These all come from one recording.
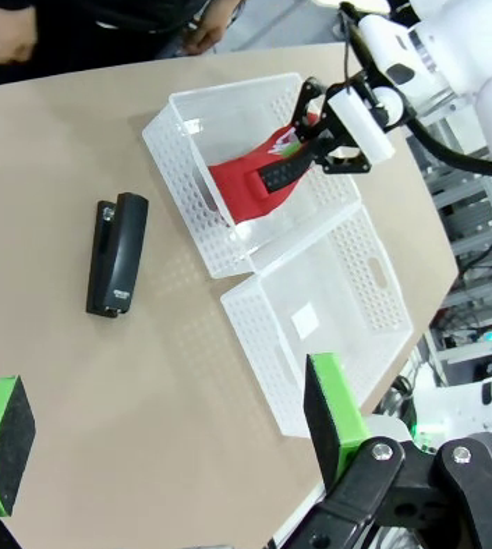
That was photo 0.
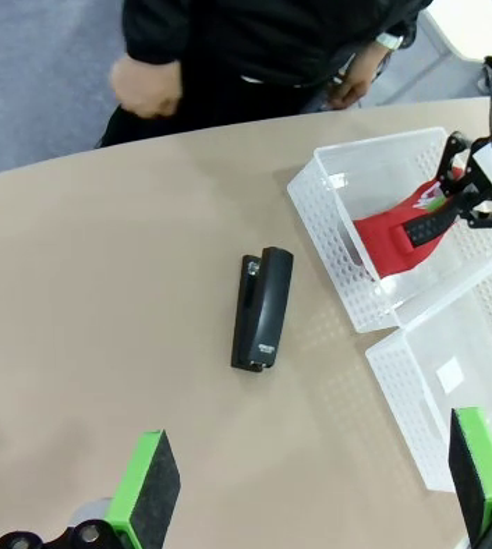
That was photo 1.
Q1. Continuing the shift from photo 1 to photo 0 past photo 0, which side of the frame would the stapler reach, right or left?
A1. left

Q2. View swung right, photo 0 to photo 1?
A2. no

